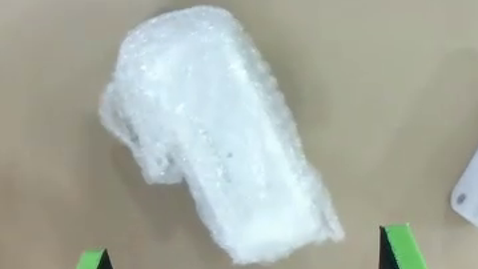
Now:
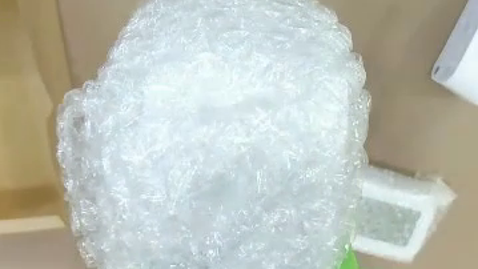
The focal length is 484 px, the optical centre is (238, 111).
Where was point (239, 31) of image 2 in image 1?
moved
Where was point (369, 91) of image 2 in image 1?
[369, 222]
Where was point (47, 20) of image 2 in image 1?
out of view
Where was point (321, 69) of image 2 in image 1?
moved
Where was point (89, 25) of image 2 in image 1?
out of view
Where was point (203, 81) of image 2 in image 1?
moved
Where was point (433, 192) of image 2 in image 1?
out of view
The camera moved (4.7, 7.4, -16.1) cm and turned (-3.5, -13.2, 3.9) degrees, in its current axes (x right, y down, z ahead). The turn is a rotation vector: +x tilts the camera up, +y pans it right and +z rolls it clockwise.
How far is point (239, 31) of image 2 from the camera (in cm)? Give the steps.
In image 1: it moved, so can't triangulate
Estimated depth ≈ 12.7 cm
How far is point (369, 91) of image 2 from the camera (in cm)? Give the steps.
In image 1: (369, 222)
Lens distortion: too large to triangulate
Estimated depth ≈ 48.2 cm
